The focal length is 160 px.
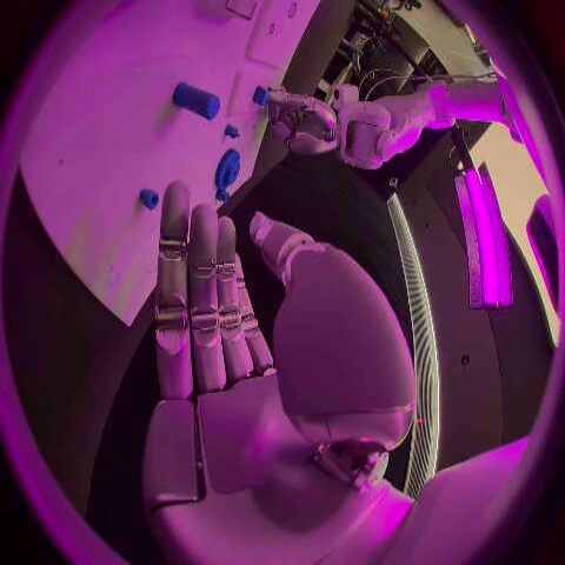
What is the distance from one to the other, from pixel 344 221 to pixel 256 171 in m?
1.137

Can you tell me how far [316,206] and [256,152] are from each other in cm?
100.4

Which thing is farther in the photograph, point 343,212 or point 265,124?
point 343,212

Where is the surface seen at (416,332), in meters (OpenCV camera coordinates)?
(1.236, 0.355, 1.081)

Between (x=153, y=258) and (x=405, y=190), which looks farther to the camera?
(x=405, y=190)

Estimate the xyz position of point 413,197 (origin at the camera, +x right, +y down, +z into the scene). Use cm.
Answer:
(200.4, -102.3, 170.6)

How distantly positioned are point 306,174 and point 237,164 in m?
1.352

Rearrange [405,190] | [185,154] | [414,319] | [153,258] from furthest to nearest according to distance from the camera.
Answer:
1. [405,190]
2. [414,319]
3. [153,258]
4. [185,154]

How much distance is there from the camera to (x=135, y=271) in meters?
0.144

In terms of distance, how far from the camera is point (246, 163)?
320 millimetres

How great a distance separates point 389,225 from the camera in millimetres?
1795

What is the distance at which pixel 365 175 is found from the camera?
2.080 meters

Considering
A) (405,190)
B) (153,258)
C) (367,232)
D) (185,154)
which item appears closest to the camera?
(185,154)

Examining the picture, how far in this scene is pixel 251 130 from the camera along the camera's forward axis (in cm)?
24.6

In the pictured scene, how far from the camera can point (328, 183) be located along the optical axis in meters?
1.487

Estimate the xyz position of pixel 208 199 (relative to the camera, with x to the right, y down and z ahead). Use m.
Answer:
(-0.121, -0.117, 0.247)

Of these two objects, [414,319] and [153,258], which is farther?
[414,319]

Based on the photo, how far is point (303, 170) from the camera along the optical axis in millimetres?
1377

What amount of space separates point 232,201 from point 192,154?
9.59 inches

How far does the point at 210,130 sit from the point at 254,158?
227 mm

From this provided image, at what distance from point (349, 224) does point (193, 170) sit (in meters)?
1.442

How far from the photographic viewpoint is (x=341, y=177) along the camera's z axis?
1.694 metres

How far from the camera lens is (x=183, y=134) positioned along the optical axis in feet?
0.374
